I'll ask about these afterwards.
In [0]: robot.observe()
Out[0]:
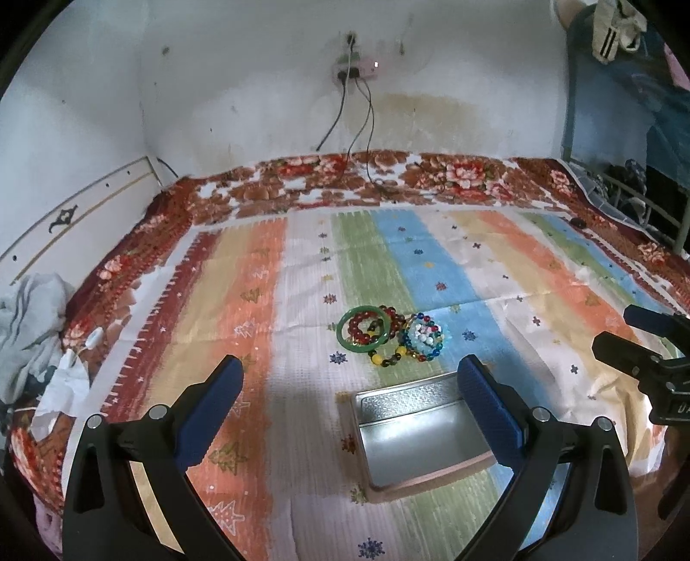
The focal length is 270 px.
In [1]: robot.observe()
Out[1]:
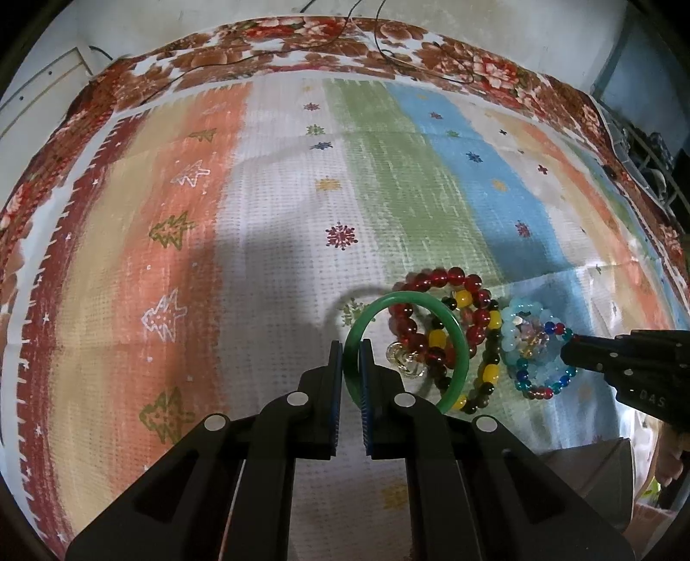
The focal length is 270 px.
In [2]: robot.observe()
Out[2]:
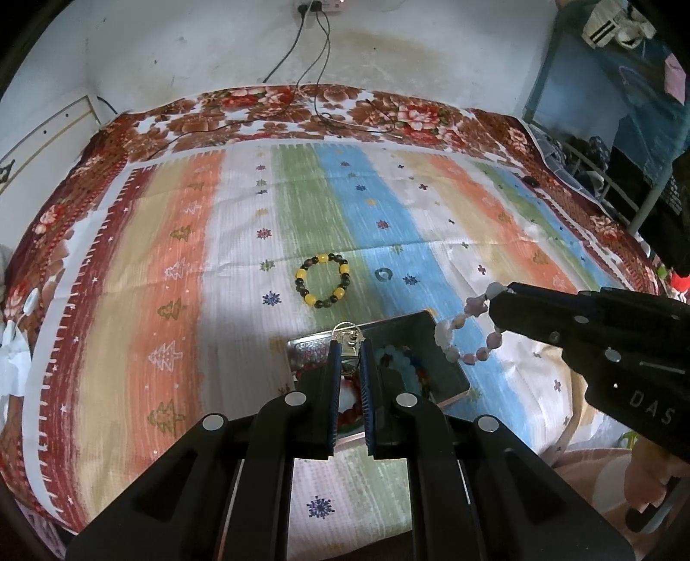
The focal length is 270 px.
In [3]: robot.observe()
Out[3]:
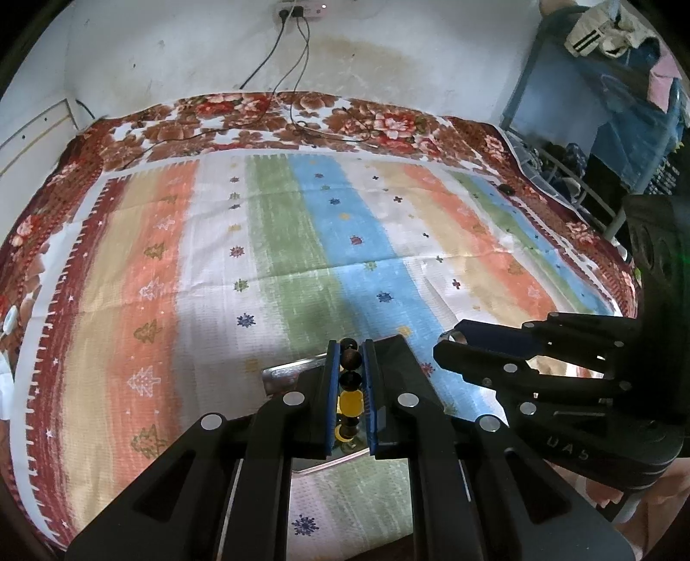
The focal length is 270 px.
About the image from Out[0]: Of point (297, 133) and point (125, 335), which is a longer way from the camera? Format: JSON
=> {"result": "point (297, 133)"}
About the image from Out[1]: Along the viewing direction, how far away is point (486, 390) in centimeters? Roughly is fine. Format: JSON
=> {"result_cm": 15}
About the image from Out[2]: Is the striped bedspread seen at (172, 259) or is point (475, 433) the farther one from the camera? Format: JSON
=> {"result": "striped bedspread seen at (172, 259)"}
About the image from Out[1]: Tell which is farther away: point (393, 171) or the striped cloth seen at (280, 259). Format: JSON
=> {"result": "point (393, 171)"}
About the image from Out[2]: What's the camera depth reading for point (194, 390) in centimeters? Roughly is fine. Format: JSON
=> {"result_cm": 22}
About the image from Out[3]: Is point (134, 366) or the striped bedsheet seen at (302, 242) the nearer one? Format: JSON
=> {"result": "point (134, 366)"}
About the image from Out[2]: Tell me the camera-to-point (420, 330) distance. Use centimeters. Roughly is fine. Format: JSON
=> {"result_cm": 26}
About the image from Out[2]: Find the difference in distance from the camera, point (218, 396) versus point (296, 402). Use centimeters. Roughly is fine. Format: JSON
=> {"result_cm": 14}
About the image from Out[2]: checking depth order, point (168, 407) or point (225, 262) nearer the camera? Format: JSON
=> {"result": "point (168, 407)"}
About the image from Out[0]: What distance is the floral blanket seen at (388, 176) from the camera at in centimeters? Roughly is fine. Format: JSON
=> {"result_cm": 92}
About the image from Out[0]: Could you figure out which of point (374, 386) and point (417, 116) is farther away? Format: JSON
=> {"result": "point (417, 116)"}
